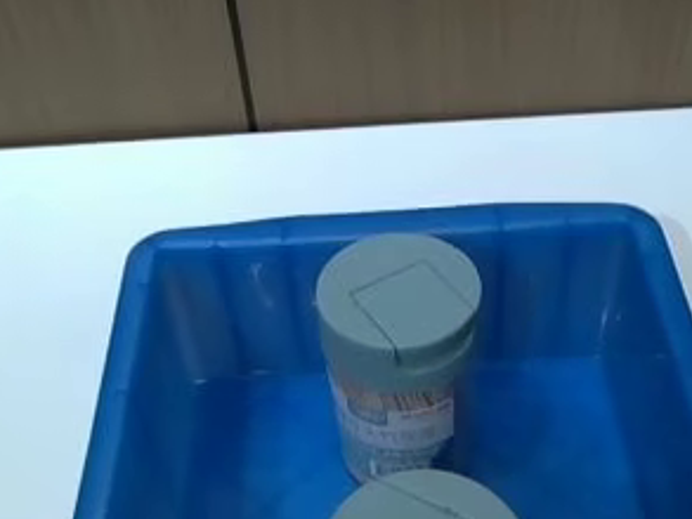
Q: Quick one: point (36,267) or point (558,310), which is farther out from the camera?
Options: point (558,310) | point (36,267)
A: point (36,267)
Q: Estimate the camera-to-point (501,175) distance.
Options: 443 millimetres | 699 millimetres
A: 443 millimetres
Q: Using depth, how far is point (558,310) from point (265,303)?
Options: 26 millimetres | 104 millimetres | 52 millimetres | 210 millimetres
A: 104 millimetres
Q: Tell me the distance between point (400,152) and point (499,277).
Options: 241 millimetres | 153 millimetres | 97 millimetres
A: 153 millimetres
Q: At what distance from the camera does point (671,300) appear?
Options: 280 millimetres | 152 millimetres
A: 280 millimetres
